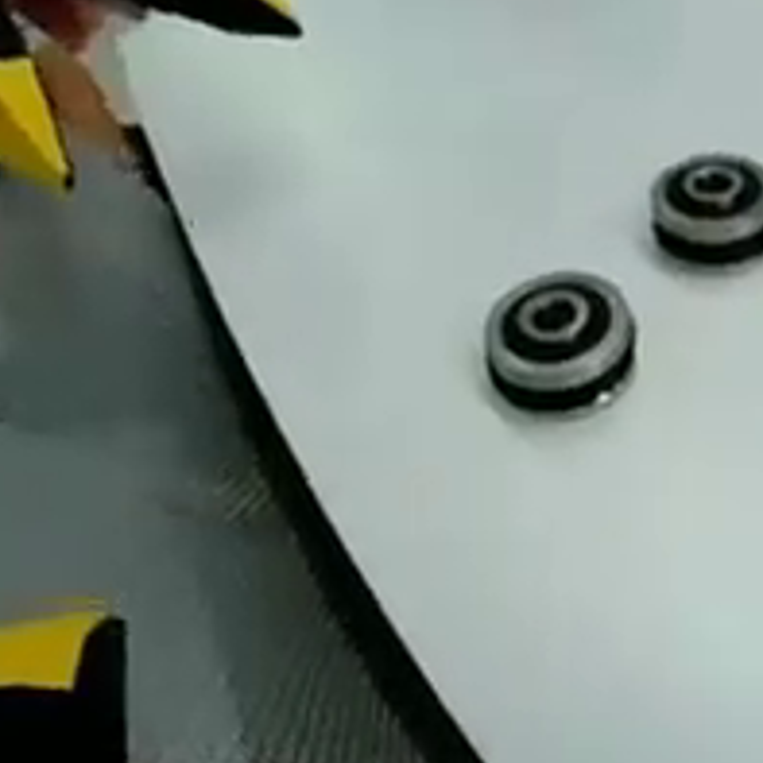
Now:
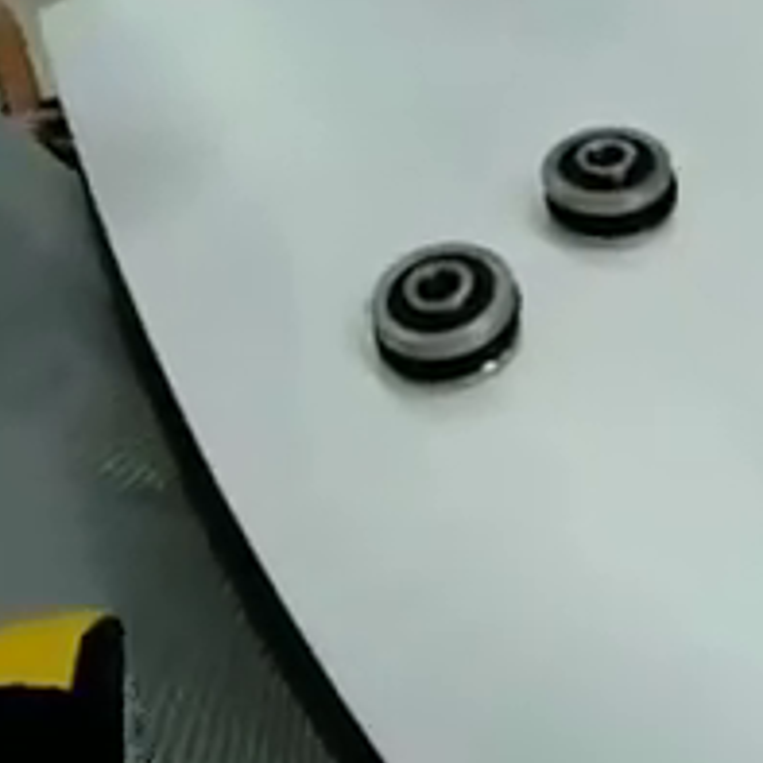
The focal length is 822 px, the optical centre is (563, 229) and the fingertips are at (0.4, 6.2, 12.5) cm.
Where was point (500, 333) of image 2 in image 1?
[615, 363]
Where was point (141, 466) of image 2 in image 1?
[246, 500]
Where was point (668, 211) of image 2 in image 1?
out of view
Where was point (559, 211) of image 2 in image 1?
[668, 238]
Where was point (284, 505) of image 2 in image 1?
[402, 540]
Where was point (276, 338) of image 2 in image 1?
[390, 371]
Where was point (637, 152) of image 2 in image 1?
[743, 180]
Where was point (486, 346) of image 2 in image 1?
[601, 377]
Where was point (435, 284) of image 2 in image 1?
[550, 314]
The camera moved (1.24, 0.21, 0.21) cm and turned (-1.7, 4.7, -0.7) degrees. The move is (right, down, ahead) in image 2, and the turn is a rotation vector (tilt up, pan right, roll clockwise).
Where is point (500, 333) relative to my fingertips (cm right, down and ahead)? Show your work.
Match in image 1: (615, 363)
Lens distortion: small
With the camera's turn undone = (615, 363) rotated by (1.7, -4.7, 0.7) degrees = (546, 338)
Shift in x = 546 − 500 = 46 px
Pixels from centre = 546 − 563 = -17 px
Depth = (focal length × move right − pixels from centre × move ahead) / shift = (822 × 1.24 − (-17) × 0.21) / 46 = (1019.28 − (-3.57)) / 46 = 1022.85 / 46 = 22.2 cm
Right of the camera = (x − centre x) × depth / focal length = (500 − 563) × 22.2 / 822 = -1.7 cm
Down from the camera = (y − centre y) × depth / focal length = (333 − 229) × 22.2 / 822 = 2.8 cm
Offset = (right, down, depth) − fingertips = (-1.7, 2.8, 22.2) − (0.4, 6.2, 12.5) = (-2.1, -3.4, 9.7) cm
If I closed now, would that point be between the fingertips? no
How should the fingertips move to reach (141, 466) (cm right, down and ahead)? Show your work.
Match in image 1: (246, 500)
Lens distortion: too large to triangulate
Depth ≈ 21.8 cm
Right of the camera ≈ -12.8 cm
Down from the camera ≈ 7.2 cm
Offset = (right, down, depth) − fingertips = (-12.8, 7.2, 21.8) − (0.4, 6.2, 12.5) = (-13.2, 1.0, 9.3) cm
If I closed now, would that point be between the fingertips? no
